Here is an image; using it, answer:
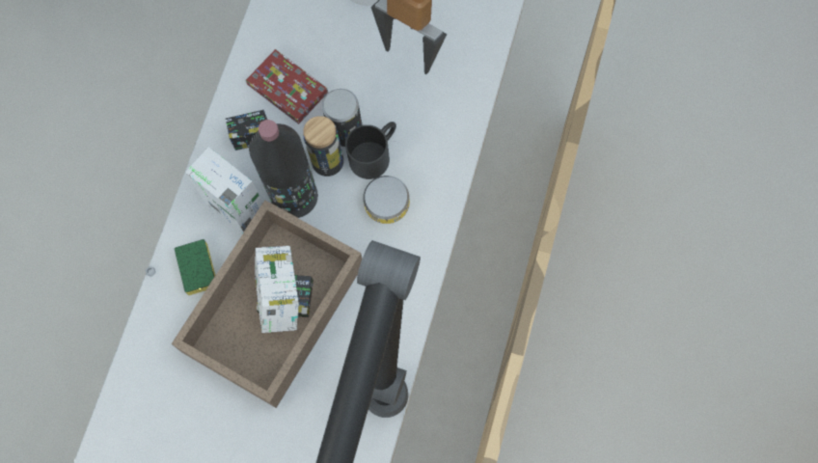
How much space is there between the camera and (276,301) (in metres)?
1.673

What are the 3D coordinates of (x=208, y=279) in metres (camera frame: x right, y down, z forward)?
(-0.359, 0.086, 1.801)

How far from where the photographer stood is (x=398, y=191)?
1.835 meters

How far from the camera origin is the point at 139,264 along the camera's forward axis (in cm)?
264.6

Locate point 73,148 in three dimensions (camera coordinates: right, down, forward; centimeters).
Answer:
(-91.8, -22.9, 275.5)

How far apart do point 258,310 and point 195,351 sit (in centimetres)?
13.4

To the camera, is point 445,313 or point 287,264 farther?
point 445,313

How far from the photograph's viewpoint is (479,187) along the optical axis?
2.687 m

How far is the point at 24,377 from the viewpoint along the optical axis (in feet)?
8.402

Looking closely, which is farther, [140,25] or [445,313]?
[140,25]

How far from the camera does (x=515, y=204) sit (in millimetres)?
2670

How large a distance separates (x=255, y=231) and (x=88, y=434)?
1.495 ft

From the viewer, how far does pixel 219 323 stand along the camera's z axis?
180.0 cm

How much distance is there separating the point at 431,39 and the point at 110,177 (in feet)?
4.770

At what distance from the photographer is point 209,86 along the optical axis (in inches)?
110.29

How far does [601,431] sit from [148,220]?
4.261ft

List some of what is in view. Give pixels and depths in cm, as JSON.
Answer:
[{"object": "sponge", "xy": [195, 266], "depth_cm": 180.9}, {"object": "jar", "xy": [323, 146], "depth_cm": 174.9}]

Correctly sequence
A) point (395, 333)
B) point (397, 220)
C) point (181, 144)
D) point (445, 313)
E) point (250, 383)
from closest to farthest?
point (395, 333) < point (250, 383) < point (397, 220) < point (445, 313) < point (181, 144)
